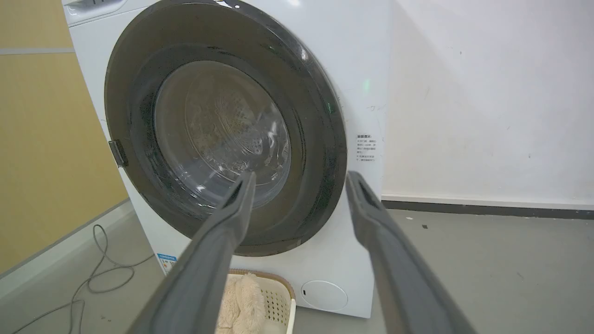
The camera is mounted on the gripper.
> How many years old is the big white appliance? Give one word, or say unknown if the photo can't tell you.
Unknown
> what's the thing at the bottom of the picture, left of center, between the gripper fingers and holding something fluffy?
It's a light-colored basket with a fluffy beige item in it.
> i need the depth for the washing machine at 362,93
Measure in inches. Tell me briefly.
The camera is 13 inches from the washing machine at 362,93.
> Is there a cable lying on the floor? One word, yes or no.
Yes
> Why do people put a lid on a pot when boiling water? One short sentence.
The lid traps heat, so the water boils faster.
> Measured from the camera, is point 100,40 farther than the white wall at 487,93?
No
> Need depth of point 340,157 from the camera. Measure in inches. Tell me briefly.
That's 13 inches.
